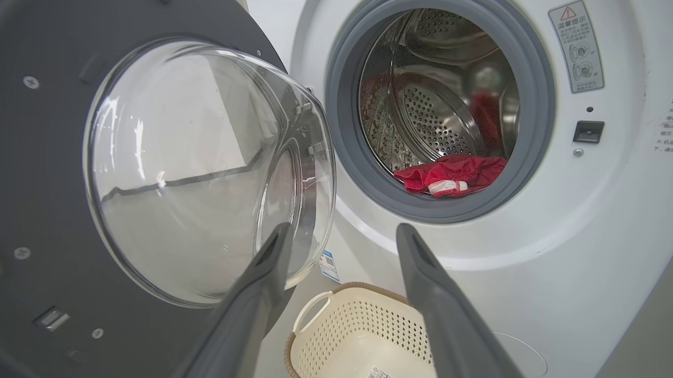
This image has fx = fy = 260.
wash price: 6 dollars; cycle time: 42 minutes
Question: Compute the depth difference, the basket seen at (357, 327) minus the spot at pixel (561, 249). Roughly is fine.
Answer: 268 mm

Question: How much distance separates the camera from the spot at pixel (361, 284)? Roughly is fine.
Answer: 524 mm

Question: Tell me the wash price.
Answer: The wash price is 6 dollars.

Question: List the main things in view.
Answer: Washing machine, open door, red cloth, basket, gripper fingers

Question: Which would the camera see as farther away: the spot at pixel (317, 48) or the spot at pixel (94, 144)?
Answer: the spot at pixel (317, 48)

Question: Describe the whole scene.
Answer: A white front-loading washing machine stands with its round glass door swung open, and a red cloth with a white patch lies inside the metal drum. A cream-colored basket with small holes sits below the opening. Two dark gripper fingers reach in from the bottom of the view.

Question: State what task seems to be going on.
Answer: The gripper seems to be moving laundry between the washing machine and the basket.

